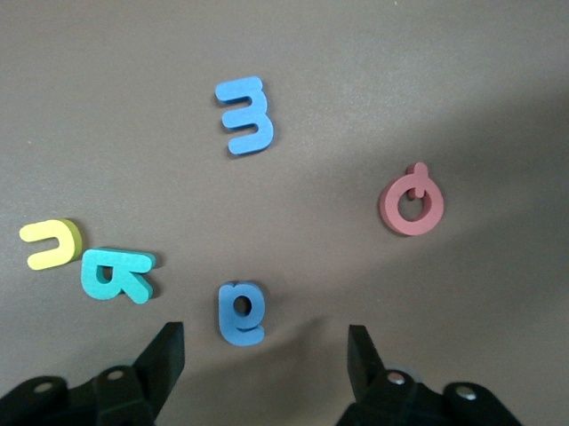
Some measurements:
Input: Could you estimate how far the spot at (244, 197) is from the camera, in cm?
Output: ~18.3 cm
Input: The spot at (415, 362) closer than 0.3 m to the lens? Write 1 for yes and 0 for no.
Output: 1
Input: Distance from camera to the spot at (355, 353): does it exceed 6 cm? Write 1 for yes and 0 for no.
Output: 1
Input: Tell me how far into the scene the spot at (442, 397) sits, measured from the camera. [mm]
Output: ~104 mm
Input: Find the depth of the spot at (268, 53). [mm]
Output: ~180 mm
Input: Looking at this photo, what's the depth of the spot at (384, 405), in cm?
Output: ~9.3 cm
